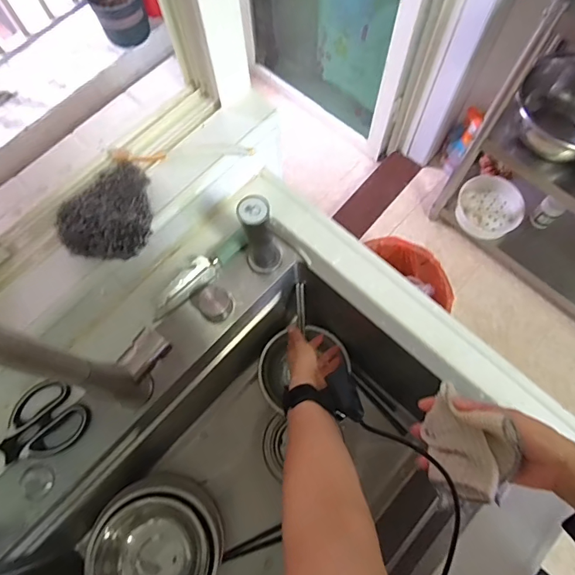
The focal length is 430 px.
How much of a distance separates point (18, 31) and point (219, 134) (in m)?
1.568

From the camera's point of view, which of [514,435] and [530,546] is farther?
[530,546]

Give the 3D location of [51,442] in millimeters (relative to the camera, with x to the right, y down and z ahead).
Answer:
(-291, 192, 538)

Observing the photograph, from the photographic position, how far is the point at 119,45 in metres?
1.815

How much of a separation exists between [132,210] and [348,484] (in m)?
0.384

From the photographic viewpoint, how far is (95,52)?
1.809 metres

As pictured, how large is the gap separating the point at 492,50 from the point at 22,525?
154.2cm

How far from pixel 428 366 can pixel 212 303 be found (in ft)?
0.964

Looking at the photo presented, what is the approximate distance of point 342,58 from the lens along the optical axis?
1.567m

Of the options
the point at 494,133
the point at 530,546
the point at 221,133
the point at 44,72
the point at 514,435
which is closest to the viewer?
the point at 514,435

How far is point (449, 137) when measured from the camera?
64.02 inches

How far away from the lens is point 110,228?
49.9cm

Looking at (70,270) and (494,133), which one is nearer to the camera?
(70,270)

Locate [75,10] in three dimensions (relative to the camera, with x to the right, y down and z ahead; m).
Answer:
(-0.831, -1.085, 1.762)

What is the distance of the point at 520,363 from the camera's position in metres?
1.454

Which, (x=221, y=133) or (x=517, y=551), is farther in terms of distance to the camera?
(x=221, y=133)

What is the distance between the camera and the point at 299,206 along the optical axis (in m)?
0.639

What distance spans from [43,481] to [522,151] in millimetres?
1263

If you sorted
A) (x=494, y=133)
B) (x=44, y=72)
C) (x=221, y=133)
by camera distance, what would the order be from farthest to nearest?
(x=44, y=72) → (x=494, y=133) → (x=221, y=133)

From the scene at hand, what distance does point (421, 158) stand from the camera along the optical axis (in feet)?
5.430

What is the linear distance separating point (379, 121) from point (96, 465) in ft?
4.853

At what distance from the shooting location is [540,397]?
1.797ft

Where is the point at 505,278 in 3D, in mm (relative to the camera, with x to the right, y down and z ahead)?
(763, -31, 1501)
